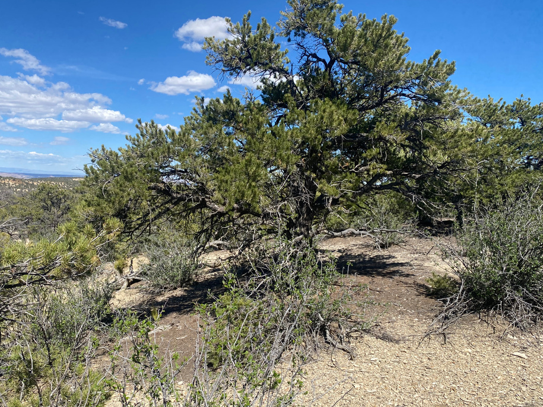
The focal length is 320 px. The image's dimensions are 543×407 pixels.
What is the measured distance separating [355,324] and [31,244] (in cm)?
431

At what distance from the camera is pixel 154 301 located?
8.07m

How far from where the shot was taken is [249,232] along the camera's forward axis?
618 cm

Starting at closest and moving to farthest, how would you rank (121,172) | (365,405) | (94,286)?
(365,405), (121,172), (94,286)

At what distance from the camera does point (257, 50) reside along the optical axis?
6.22 metres

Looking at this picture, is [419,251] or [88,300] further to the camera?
[419,251]

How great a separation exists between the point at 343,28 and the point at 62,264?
5.50 meters

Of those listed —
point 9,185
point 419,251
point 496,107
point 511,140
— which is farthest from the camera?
point 9,185

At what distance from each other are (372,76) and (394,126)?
1.00m

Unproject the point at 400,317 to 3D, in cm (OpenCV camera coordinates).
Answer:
(207, 184, 524)

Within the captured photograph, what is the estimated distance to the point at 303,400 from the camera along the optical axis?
11.4 ft

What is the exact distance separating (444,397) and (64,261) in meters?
4.13

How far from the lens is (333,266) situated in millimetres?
4595

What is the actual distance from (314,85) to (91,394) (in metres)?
5.79

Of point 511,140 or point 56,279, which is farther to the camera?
point 511,140

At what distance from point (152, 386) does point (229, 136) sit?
4.10m

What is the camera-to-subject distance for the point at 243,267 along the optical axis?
25.2 feet

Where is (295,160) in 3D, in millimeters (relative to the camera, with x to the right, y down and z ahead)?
(356, -652, 4961)

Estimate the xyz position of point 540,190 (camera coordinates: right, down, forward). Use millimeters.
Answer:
(8746, -423, 10876)

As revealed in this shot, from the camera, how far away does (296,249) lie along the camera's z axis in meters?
5.25

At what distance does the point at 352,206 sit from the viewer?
6.06 metres

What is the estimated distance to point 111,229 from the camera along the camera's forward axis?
4.28 m

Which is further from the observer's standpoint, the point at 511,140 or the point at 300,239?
the point at 511,140
